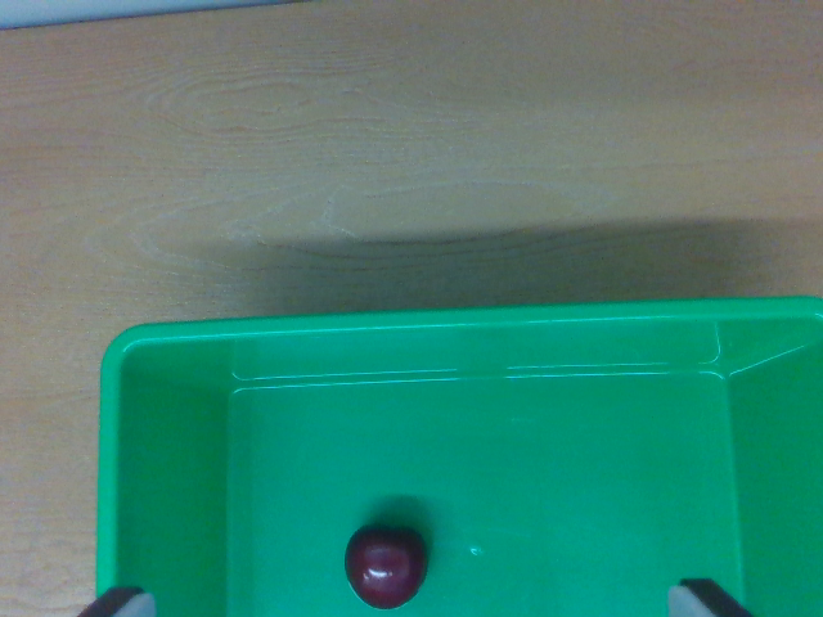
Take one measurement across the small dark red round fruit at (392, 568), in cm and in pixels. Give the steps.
Real size ≈ 4.8 cm
Endpoints: (345, 568), (426, 568)
Size in pixels = 426 − 345 = 81 px
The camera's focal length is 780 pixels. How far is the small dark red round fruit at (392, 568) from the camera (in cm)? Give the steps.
Depth = focal length × real size ÷ size in pixels = 780 × 4.8 ÷ 81 = 46.2 cm
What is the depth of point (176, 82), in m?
0.56
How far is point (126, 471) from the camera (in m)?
0.41
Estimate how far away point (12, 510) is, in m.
0.54
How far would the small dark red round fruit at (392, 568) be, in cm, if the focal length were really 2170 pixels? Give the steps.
Depth = focal length × real size ÷ size in pixels = 2170 × 4.8 ÷ 81 = 128.6 cm
